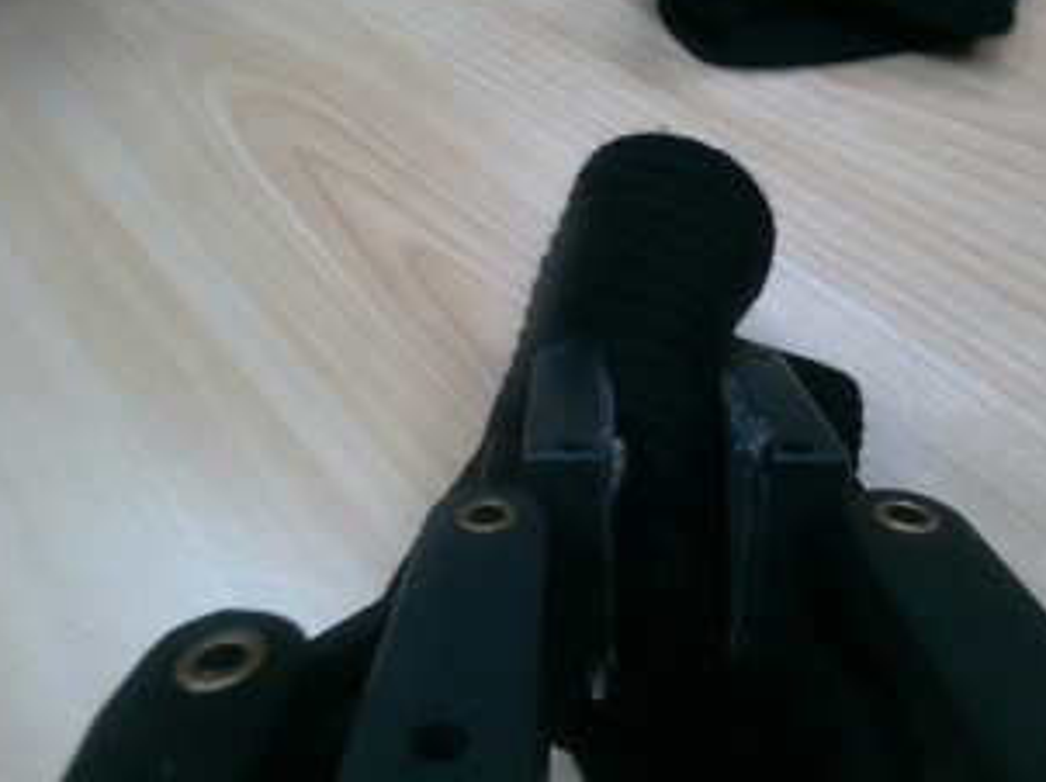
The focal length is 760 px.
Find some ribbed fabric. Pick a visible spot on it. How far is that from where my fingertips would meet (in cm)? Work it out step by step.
Where the fingertips would meet: pixel (636, 410), depth ~ 11.2 cm
Ribbed fabric: pixel (760, 8), depth ~ 19.0 cm
Ahead = object depth - fingertip depth = 19.0 - 11.2 = 7.8 cm
Right of the fingertips ~ 3.8 cm
Down from the fingertips ~ -9.7 cm
Total distance = sqrt(ahead**2 + right**2 + down**2) = sqrt(7.8**2 + 3.8**2 + (-9.7)**2) = 13.0 cm
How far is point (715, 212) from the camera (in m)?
0.097
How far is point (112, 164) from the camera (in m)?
0.208
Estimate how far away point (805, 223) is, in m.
0.170
